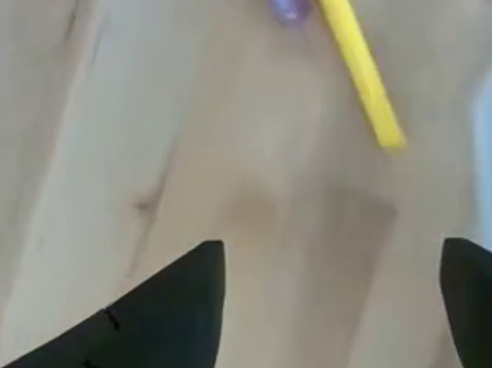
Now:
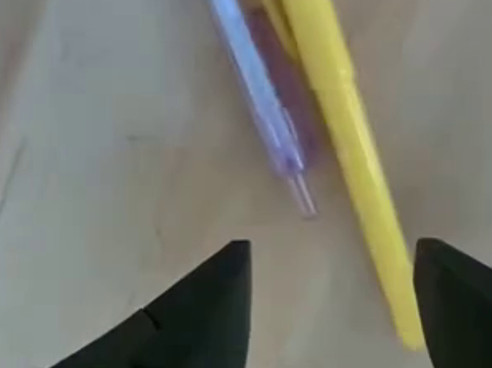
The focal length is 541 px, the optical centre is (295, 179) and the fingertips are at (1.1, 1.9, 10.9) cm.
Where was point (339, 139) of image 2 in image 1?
out of view
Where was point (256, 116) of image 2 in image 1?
out of view
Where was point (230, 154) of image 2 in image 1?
[247, 14]
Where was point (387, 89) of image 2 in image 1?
out of view
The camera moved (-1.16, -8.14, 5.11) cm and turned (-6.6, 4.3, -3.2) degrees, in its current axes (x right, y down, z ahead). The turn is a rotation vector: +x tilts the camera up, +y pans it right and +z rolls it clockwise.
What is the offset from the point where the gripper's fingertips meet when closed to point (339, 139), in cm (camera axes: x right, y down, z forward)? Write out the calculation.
In image 1: out of view, so can't triangulate
Depth by eye ≈ 13.7 cm
Right of the camera = (x − centre x) × depth / focal length = (339 − 295) × 13.7 / 541 = 1.1 cm
Down from the camera = (y − centre y) × depth / focal length = (139 − 179) × 13.7 / 541 = -1.0 cm
Offset = (right, down, depth) − fingertips = (1.1, -1.0, 13.7) − (1.1, 1.9, 10.9) = (0.0, -2.9, 2.8) cm
Would closing now pinch that exact spot? no
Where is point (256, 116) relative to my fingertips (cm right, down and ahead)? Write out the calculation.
In image 1: out of view, so can't triangulate
Depth by eye ≈ 14.2 cm
Right of the camera = (x − centre x) × depth / focal length = (256 − 295) × 14.2 / 541 = -1.0 cm
Down from the camera = (y − centre y) × depth / focal length = (116 − 179) × 14.2 / 541 = -1.7 cm
Offset = (right, down, depth) − fingertips = (-1.0, -1.7, 14.2) − (1.1, 1.9, 10.9) = (-2.1, -3.6, 3.3) cm
Would closing now pinch that exact spot? no
